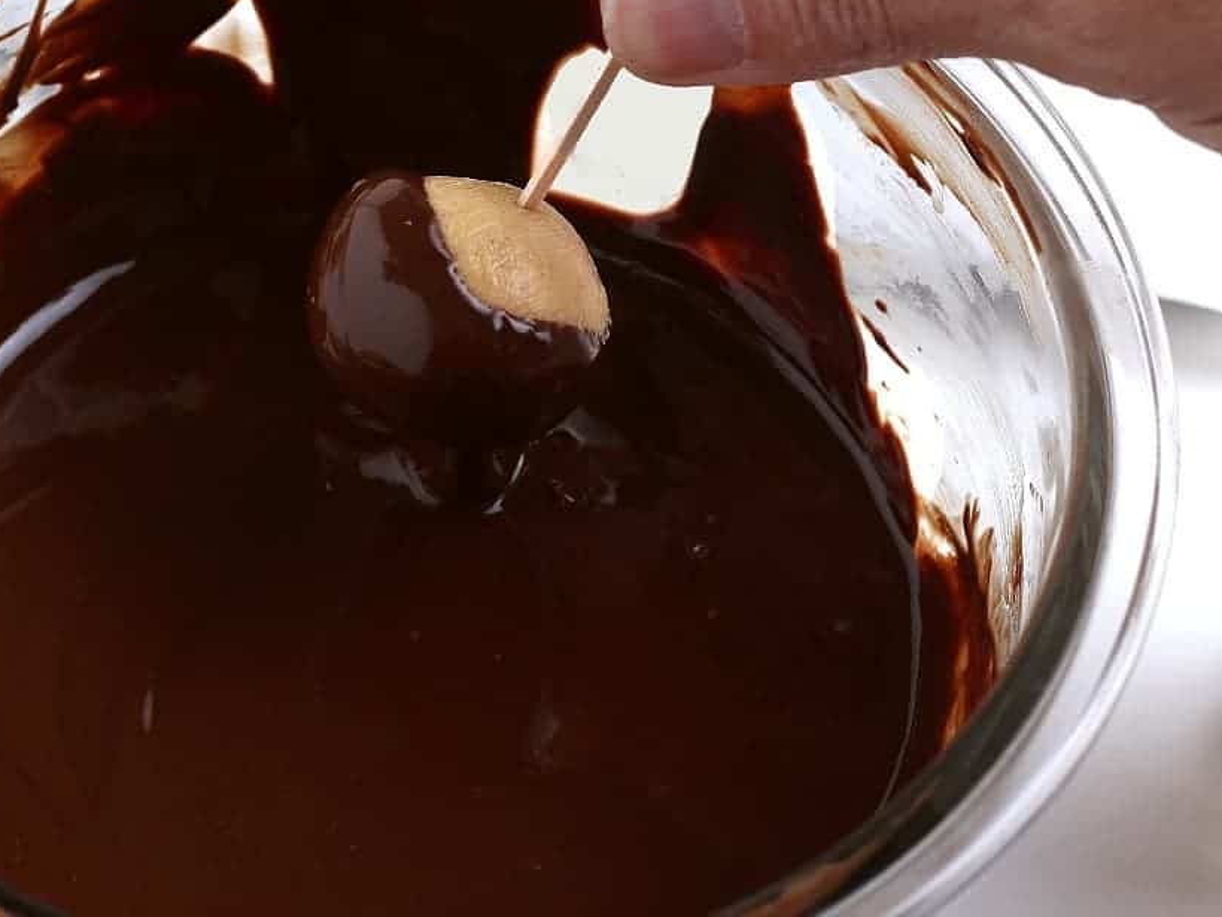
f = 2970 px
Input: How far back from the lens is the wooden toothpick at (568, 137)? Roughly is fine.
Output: 322 mm
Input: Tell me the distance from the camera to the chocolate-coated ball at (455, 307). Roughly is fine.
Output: 322 mm
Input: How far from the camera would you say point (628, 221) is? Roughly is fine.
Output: 382 mm
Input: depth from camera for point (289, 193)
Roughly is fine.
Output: 384 mm
